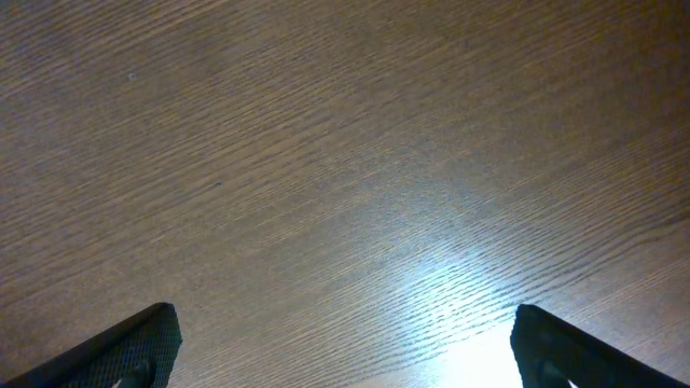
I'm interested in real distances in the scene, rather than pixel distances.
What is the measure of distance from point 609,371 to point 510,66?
0.21 metres

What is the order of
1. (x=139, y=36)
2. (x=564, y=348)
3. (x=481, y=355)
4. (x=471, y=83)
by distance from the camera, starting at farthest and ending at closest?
(x=481, y=355)
(x=471, y=83)
(x=139, y=36)
(x=564, y=348)

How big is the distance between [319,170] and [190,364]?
15.8 cm

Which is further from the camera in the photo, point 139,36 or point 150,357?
point 139,36

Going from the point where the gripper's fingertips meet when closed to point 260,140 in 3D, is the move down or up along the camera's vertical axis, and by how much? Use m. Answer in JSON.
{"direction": "up", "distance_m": 0.067}

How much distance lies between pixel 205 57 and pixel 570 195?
26.3cm

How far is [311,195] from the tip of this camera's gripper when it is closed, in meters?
0.14

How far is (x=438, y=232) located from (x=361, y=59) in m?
0.12

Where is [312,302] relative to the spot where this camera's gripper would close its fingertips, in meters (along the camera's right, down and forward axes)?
(-0.020, 0.040, 0.144)

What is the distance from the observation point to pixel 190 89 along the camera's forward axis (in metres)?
0.20

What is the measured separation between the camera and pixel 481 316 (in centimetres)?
26.1

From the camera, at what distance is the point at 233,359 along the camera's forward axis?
23.9 centimetres

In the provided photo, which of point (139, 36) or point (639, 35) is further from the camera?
point (639, 35)

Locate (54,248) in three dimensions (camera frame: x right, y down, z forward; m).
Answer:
(-0.173, 0.034, 0.208)

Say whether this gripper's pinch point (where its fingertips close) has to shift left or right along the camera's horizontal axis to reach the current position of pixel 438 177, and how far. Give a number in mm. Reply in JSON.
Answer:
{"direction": "right", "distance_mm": 65}

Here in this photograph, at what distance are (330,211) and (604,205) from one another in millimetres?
205

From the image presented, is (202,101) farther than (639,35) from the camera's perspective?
No

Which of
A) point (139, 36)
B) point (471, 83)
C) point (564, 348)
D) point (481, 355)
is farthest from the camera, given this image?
point (481, 355)

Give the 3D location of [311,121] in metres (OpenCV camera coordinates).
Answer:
(-0.019, -0.044, 0.216)

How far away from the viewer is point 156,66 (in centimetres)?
19.8

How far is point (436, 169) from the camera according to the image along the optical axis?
0.23 meters

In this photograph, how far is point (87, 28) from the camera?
0.19 m

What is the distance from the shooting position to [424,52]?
218mm

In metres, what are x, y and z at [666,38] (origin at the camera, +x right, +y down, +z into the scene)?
(0.225, -0.107, 0.240)

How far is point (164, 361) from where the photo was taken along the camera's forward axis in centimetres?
8.8

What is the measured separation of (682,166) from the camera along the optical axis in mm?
262

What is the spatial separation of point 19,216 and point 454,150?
0.27m
